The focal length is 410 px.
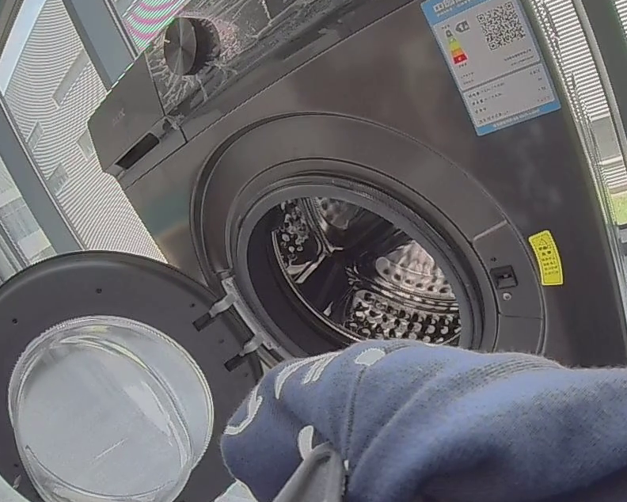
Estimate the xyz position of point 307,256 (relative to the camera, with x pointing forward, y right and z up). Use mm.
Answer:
(843, -12, -11)

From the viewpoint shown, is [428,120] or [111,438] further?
[111,438]

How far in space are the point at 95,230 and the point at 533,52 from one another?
2647mm

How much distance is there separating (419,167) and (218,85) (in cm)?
21.5

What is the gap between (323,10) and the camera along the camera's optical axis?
29.8cm

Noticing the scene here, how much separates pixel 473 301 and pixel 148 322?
0.423 metres

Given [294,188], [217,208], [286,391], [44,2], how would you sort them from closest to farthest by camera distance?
[286,391], [294,188], [217,208], [44,2]

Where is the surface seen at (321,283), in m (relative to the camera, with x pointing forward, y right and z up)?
(0.776, 0.014, -0.061)

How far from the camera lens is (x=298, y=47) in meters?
0.329

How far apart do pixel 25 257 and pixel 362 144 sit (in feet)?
13.065

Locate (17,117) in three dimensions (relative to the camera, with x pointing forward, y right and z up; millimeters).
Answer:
(2350, -1975, 847)

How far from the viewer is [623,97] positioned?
68.4 centimetres

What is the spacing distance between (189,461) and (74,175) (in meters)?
2.268

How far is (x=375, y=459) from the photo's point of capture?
7.7 centimetres

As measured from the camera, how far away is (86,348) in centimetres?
53.4

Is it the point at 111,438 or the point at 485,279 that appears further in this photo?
the point at 111,438

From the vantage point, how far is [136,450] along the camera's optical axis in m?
0.566

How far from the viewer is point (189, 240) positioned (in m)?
0.582

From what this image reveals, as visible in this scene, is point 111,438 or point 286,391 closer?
point 286,391

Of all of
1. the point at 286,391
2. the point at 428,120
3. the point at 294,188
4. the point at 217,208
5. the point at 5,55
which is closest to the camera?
the point at 286,391

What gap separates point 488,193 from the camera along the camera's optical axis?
0.317 m

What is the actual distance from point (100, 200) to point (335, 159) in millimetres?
2211

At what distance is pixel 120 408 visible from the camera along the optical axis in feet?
1.818
